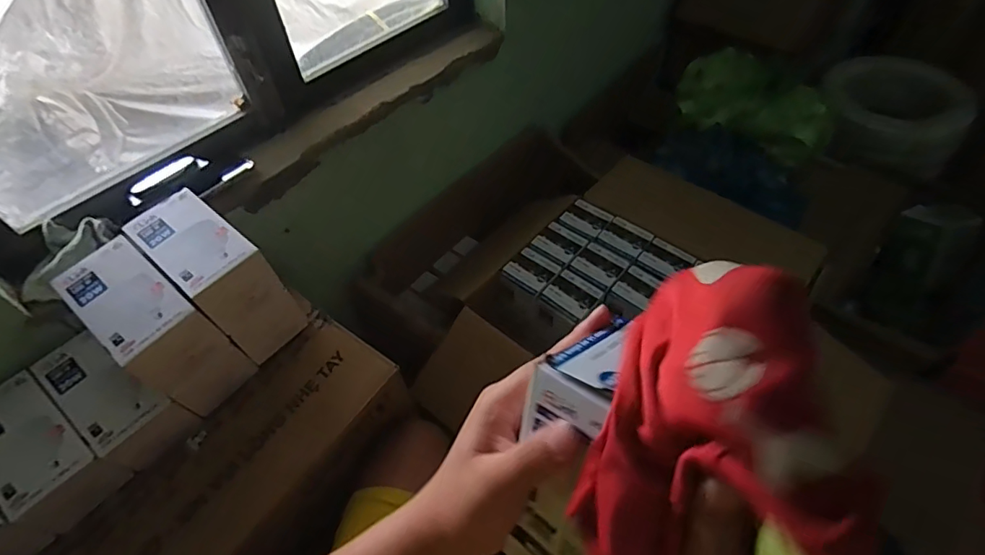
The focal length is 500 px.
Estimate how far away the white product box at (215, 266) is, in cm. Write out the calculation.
Opposite edges: (157, 204), (291, 339)
Physical size: about 23.2 cm
Apparent size = sqrt((291 - 157)^2 + (339 - 204)^2) = 190 px
Distance = focal length * physical size / apparent size = 500 * 23.2 / 190 = 61.1 cm
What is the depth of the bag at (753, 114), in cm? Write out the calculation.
Opposite edges: (683, 72), (829, 135)
Physical size: about 35.7 cm
Apparent size = sqrt((829 - 683)^2 + (135 - 72)^2) = 159 px
Distance = focal length * physical size / apparent size = 500 * 35.7 / 159 = 112.3 cm
